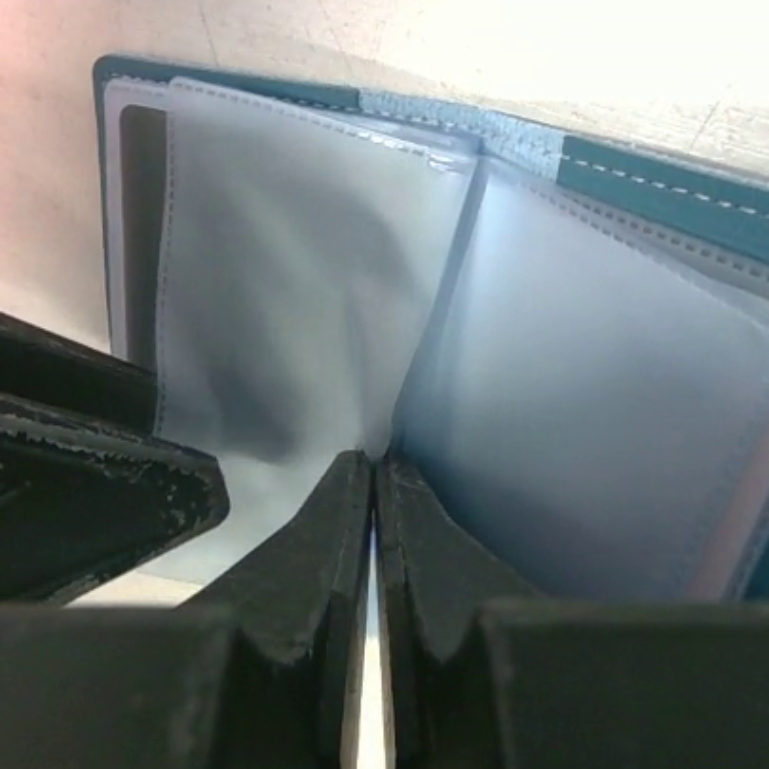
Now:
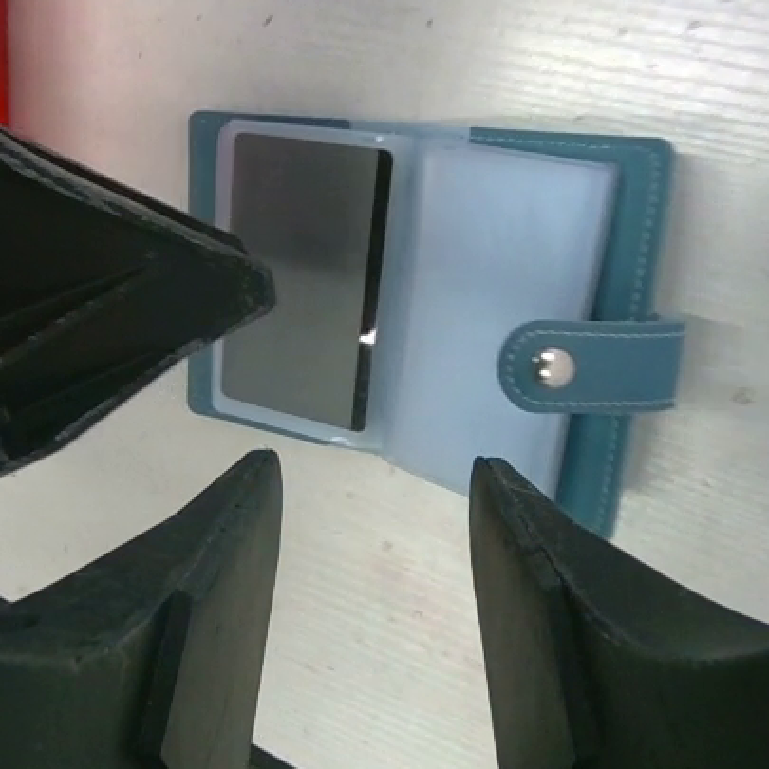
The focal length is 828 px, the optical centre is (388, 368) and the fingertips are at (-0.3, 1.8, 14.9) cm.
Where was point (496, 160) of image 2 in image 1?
[594, 240]
